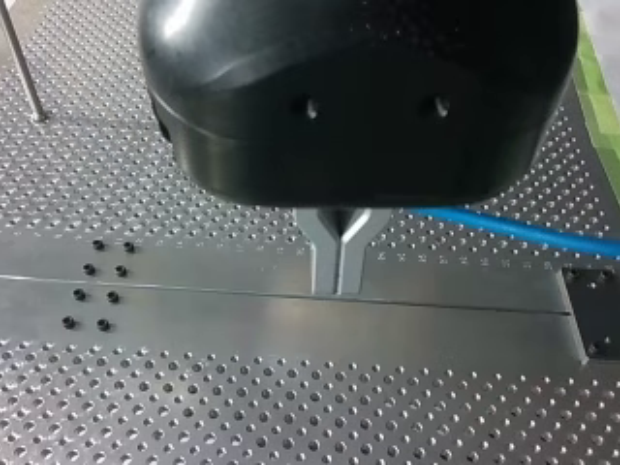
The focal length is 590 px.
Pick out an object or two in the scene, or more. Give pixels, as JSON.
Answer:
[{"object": "blue cable", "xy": [545, 233]}]

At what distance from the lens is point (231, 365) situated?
0.489 meters

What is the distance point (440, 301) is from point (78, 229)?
1.182ft

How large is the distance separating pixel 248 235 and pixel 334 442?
0.741ft

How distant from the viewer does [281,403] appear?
468 millimetres

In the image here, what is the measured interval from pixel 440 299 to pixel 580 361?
126 mm

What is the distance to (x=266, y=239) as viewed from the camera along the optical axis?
1.921 ft

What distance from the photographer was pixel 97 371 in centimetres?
48.0

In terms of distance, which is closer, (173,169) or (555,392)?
(555,392)

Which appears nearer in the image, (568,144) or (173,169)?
(173,169)

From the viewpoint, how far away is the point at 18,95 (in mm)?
726

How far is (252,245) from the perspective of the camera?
0.579 m

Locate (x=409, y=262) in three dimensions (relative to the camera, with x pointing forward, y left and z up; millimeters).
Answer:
(574, -97, -29)

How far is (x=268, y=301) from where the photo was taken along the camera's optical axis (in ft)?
1.754

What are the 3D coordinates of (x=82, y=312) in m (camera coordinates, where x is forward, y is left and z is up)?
(0.518, 0.203, -0.072)

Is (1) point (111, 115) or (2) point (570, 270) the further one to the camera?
(1) point (111, 115)

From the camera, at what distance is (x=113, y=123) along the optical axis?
0.698 metres

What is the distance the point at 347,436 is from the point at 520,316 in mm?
199
